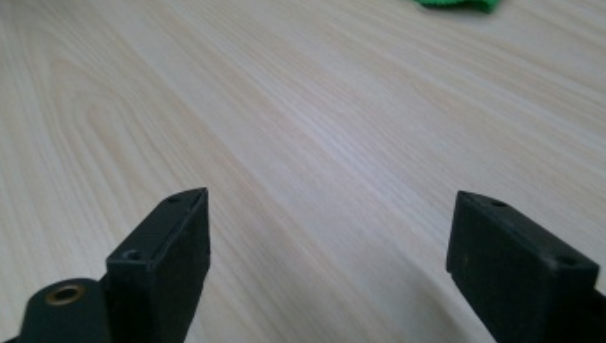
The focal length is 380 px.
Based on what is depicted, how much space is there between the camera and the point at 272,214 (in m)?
0.14

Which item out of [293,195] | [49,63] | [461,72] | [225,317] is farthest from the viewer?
[49,63]

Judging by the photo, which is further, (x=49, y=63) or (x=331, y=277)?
(x=49, y=63)

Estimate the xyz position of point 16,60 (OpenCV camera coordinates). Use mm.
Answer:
(-163, -63, 213)

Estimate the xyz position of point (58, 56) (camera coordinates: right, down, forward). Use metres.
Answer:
(-0.136, -0.064, 0.209)

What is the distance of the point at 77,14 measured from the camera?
0.23 m

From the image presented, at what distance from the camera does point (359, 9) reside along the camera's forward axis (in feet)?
0.64

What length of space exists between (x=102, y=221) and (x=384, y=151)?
112 mm

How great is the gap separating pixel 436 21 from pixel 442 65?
1.15 inches

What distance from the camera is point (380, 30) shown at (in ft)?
0.60

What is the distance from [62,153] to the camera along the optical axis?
16.8 centimetres

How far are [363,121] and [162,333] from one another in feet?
0.37

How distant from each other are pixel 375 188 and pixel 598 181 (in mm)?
72

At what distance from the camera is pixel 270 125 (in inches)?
6.30

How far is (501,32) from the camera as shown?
17.2 cm

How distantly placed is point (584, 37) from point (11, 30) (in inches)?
12.05

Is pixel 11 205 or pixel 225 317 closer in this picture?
pixel 225 317

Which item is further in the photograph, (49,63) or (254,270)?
(49,63)

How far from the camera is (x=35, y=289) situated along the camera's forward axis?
13.2 cm

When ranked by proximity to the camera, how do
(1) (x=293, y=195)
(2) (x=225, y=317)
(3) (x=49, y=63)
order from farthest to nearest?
(3) (x=49, y=63) > (1) (x=293, y=195) > (2) (x=225, y=317)

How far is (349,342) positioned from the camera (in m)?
0.11

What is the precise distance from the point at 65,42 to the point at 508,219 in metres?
0.24

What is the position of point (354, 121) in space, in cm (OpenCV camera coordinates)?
(2.1, -2.0, 15.5)
